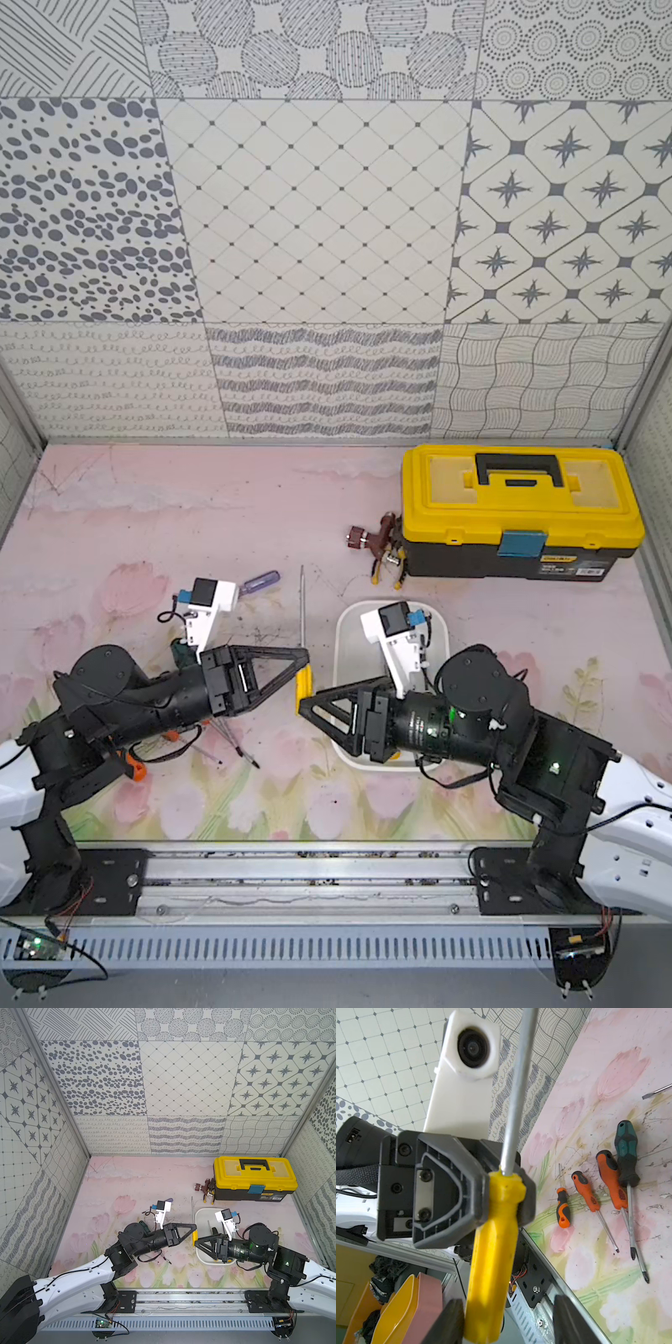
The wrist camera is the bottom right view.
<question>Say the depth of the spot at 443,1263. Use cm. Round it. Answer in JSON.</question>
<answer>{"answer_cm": 77}</answer>
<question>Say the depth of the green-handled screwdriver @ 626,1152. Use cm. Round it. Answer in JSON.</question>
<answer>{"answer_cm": 34}</answer>
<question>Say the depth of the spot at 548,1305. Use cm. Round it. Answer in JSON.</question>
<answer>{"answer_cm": 39}</answer>
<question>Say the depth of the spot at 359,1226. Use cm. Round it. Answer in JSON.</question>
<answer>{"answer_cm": 42}</answer>
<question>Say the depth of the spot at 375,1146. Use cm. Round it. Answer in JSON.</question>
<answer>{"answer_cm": 20}</answer>
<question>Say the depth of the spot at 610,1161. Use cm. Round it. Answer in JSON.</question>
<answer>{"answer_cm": 37}</answer>
